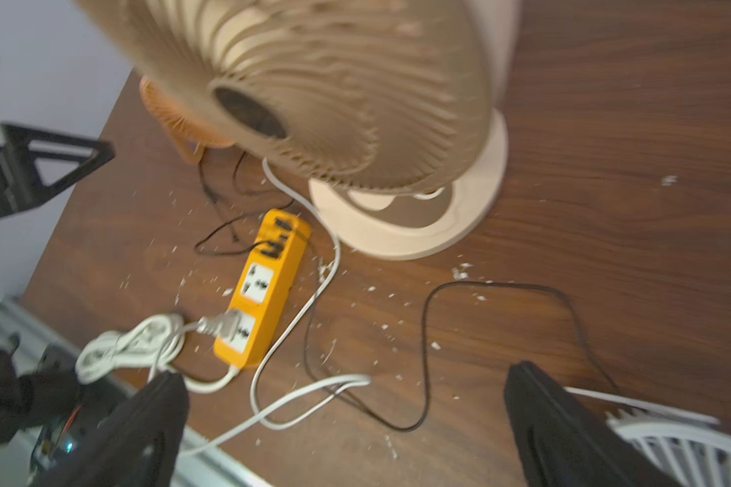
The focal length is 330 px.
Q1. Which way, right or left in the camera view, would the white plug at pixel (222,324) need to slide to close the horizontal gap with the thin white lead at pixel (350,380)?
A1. right

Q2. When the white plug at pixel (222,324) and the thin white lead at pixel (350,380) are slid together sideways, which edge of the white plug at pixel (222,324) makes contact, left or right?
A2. right

